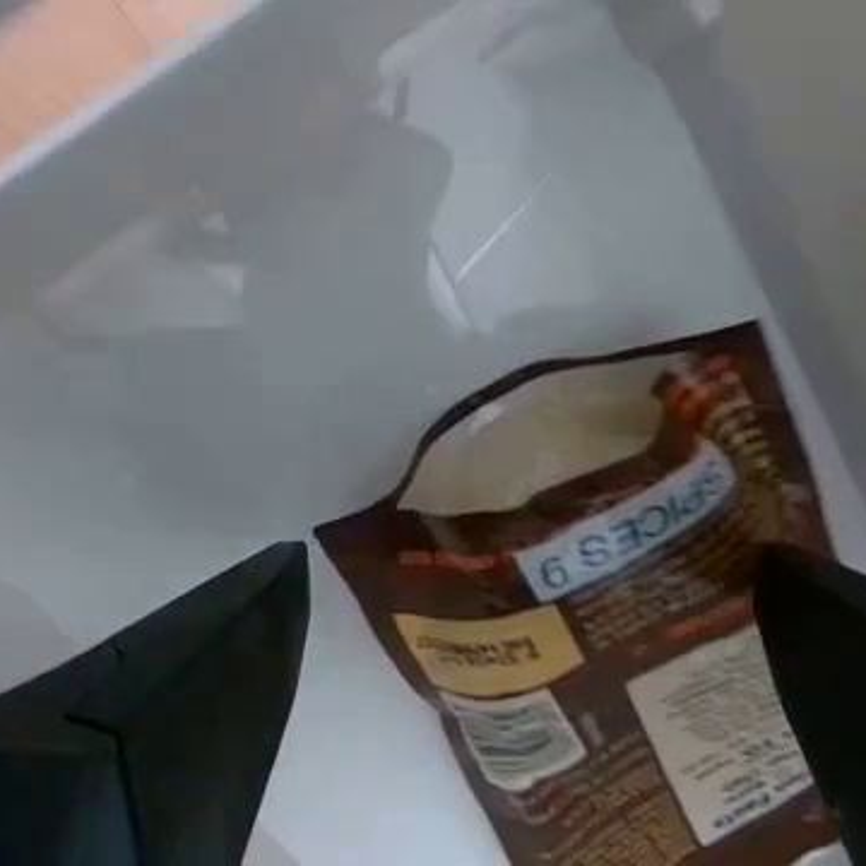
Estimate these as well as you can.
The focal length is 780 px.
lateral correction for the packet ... right
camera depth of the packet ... 11.4cm
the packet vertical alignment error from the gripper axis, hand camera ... 1.1cm down
